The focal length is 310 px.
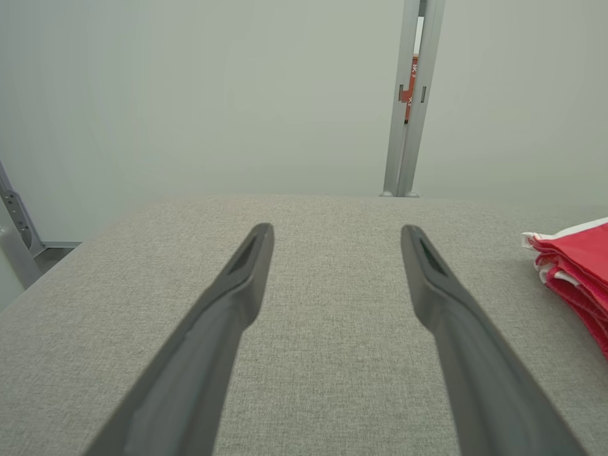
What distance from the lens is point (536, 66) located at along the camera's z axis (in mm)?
612

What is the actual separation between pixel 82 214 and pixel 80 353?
2.459 ft

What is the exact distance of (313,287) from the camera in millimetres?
287

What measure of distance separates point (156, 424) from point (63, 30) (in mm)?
870

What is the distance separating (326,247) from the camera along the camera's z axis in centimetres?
33.9

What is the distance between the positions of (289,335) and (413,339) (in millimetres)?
97

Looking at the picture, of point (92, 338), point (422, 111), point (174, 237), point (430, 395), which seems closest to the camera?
point (430, 395)

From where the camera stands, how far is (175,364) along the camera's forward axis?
0.199 feet

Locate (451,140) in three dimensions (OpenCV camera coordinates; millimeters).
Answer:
(354, -211, 708)

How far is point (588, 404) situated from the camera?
0.617ft

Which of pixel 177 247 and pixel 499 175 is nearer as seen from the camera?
pixel 177 247

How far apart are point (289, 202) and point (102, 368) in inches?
11.18

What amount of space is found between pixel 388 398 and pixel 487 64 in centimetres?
71.2

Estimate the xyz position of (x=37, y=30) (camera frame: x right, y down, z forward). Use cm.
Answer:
(-55.4, -41.2, 63.4)

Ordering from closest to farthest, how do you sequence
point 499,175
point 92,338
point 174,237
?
1. point 92,338
2. point 174,237
3. point 499,175

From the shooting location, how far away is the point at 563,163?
712 millimetres

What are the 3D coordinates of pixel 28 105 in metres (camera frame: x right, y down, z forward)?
(-0.630, -0.280, 0.713)

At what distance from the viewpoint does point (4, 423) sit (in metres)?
0.203

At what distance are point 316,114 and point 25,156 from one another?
725 millimetres

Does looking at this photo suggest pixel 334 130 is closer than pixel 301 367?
No

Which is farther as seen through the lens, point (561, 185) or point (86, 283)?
point (561, 185)

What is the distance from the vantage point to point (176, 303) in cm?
28.2

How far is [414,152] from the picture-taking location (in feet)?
2.394
